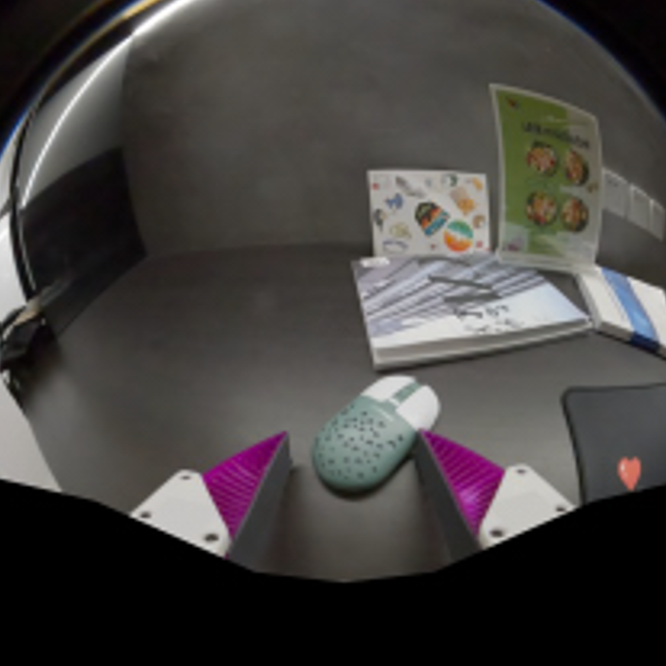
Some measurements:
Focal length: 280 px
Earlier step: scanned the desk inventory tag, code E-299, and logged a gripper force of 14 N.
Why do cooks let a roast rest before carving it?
So it keeps more of its juices
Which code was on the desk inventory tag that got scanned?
E-299
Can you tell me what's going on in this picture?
A gripper with purple-ridged fingers is positioned around a green and white computer mouse on a dark desk, with a book, a sticker sheet and a green leaflet behind it.
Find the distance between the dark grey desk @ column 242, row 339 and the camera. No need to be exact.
329 millimeters.
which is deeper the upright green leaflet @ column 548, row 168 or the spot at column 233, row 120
The spot at column 233, row 120.
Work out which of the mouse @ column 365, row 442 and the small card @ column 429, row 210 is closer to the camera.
The mouse.
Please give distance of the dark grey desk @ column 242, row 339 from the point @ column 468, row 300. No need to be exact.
280 millimeters.
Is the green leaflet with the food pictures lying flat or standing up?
Standing up
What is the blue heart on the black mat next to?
The heart is red, not blue; it's near the mat's left edge.
